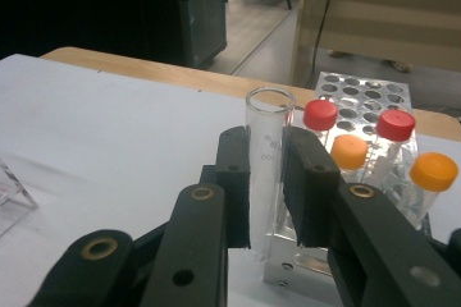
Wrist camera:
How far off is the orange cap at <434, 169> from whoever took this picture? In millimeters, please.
That's 148 millimeters.
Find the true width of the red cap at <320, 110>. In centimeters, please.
That'd be about 2.0 centimeters.
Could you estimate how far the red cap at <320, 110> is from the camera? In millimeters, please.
About 175 millimeters.
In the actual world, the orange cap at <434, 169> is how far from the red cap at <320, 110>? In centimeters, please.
~7.0 centimeters
